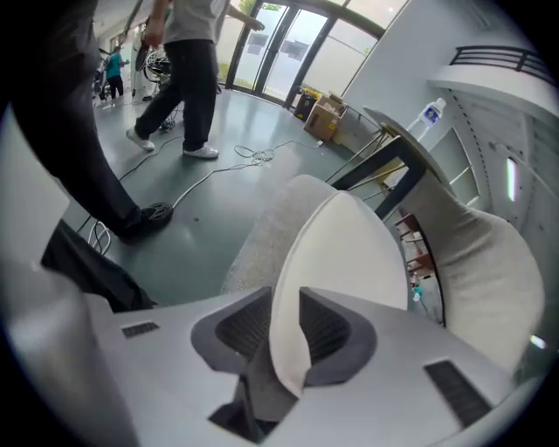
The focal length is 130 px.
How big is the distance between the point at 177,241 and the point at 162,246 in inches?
2.93

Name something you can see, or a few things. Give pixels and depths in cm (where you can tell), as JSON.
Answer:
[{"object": "counter", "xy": [409, 140]}, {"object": "floor", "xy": [174, 253], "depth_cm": 47.1}, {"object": "bottle", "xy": [431, 117]}, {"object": "cable", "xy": [224, 170]}, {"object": "white cushion", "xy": [345, 253]}, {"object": "chair", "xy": [262, 235], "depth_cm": 16.2}]

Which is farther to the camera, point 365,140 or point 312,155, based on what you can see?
point 365,140

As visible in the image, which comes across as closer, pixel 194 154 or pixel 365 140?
pixel 194 154

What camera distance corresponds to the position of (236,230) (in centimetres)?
64.4

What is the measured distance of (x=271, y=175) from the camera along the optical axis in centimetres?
97.3

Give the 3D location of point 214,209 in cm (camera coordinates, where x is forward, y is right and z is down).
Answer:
(65.1, -37.0, -5.7)

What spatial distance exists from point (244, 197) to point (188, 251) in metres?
0.431

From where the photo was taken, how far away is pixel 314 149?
1.628 m

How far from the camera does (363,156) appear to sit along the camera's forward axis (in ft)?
8.213

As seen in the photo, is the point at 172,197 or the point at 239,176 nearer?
the point at 172,197

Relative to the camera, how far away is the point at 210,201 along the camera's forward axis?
66.6 cm

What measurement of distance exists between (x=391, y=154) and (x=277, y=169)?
0.916 meters

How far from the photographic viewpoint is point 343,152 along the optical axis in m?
2.180

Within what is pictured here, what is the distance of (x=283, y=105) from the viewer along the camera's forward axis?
8.035ft

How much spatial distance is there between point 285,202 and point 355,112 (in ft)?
9.259

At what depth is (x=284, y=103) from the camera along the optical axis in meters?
2.415

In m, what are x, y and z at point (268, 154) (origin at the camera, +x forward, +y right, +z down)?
(1.123, -0.139, -0.604)
